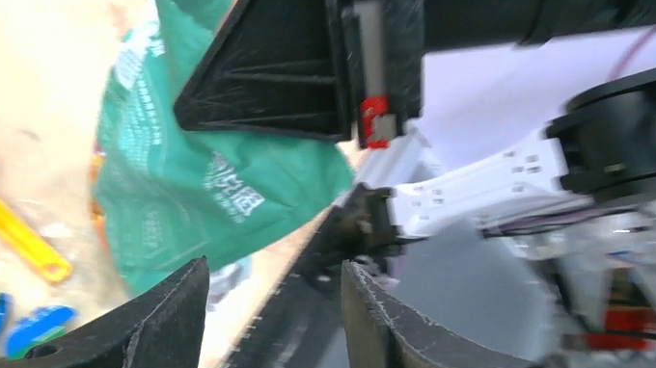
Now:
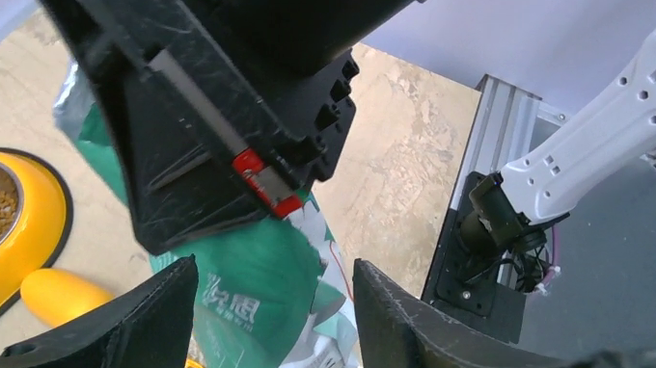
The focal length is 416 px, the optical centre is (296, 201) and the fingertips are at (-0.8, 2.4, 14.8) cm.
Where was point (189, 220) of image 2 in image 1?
[244, 114]
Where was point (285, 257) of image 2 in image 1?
[314, 173]
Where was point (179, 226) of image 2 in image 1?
[230, 115]
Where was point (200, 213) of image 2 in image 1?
[259, 112]
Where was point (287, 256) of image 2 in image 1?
[316, 172]
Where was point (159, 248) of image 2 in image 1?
[197, 125]
